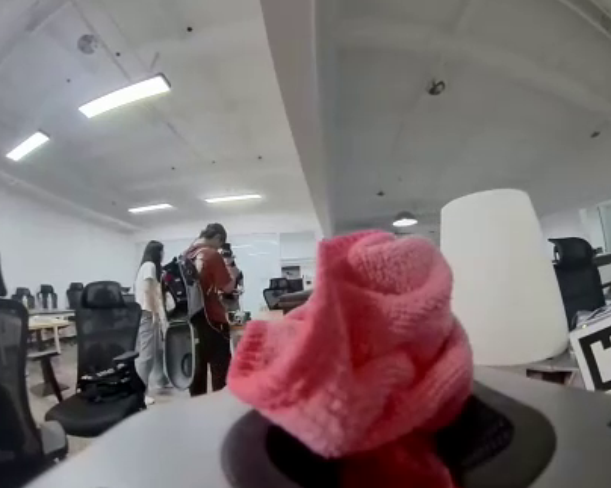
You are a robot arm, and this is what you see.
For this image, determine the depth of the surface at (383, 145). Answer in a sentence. Along the camera's viewing axis, the surface at (383, 145) is 378 centimeters out.
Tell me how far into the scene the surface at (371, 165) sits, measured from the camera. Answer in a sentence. The surface at (371, 165) appears at a camera distance of 441 centimeters.
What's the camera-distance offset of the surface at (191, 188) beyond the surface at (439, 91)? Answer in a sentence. Along the optical axis, the surface at (191, 188) is offset behind the surface at (439, 91) by 375 centimeters.
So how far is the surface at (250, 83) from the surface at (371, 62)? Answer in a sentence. The Euclidean distance from the surface at (250, 83) to the surface at (371, 62) measures 155 centimeters.
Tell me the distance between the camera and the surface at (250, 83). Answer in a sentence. In camera coordinates, the surface at (250, 83) has a depth of 274 centimeters.
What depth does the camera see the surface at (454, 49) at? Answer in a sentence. In camera coordinates, the surface at (454, 49) has a depth of 172 centimeters.
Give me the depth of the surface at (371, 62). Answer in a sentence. The z-distance from the camera to the surface at (371, 62) is 220 centimeters.
